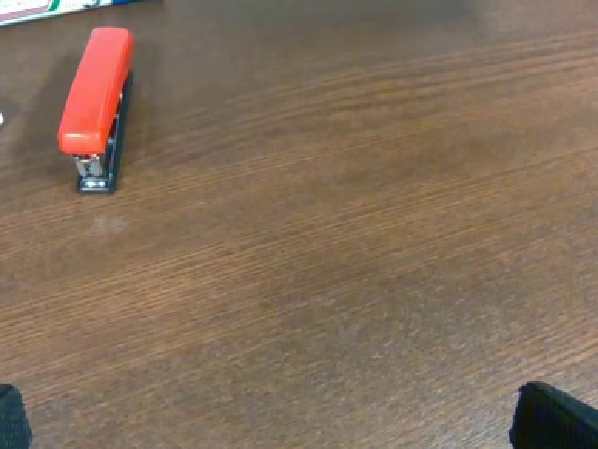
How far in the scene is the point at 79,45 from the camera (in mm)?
308

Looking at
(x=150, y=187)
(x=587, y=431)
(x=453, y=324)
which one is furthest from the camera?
(x=150, y=187)

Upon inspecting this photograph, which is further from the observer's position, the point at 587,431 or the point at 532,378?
the point at 532,378

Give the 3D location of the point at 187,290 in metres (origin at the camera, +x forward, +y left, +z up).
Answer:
(0.221, 0.050, -0.030)

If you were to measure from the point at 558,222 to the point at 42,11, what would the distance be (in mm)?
333

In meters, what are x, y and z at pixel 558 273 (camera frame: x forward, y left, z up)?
(0.254, -0.129, -0.025)

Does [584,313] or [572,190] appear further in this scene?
[572,190]

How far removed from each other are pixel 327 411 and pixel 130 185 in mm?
145

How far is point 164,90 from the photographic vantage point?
0.29m

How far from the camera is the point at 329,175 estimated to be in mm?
273

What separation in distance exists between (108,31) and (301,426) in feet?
0.74

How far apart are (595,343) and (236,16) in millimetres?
291

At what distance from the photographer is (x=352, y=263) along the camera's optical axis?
24.2cm

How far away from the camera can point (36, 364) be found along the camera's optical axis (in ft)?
0.63

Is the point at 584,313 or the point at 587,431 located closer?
the point at 587,431

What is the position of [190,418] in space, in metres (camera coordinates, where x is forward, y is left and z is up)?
(0.190, 0.042, -0.075)

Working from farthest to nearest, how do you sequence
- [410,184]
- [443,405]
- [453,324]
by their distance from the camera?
[410,184]
[453,324]
[443,405]

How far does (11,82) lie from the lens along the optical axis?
282 mm

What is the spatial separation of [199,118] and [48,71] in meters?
0.10

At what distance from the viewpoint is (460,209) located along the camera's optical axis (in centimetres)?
27.1

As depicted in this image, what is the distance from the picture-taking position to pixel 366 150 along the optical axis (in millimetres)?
288

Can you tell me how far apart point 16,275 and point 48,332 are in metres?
0.03

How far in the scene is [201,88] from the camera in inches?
11.78
